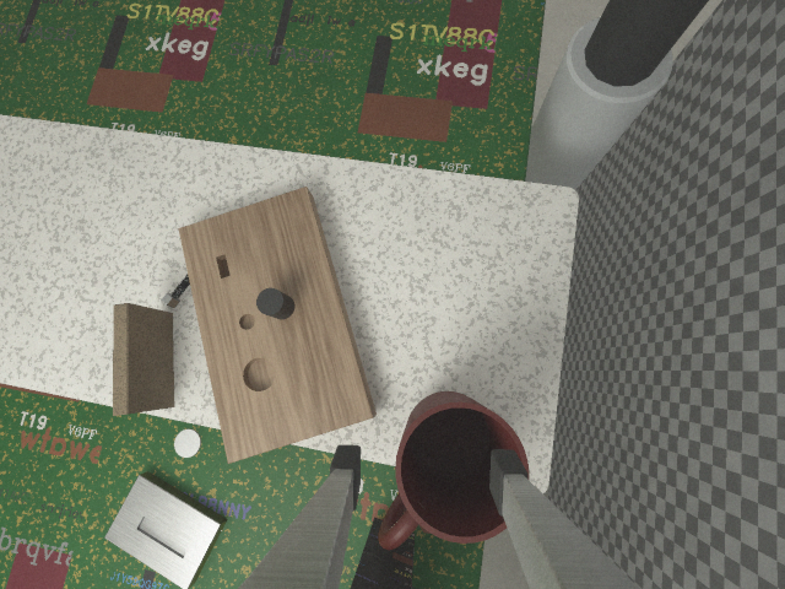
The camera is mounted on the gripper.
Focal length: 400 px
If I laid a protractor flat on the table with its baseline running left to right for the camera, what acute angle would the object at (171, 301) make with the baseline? 53°.
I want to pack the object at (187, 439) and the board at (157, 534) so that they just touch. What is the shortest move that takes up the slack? 24 millimeters.
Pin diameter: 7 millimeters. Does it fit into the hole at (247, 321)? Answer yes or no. Yes.
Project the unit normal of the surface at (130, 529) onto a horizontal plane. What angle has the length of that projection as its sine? 0°.
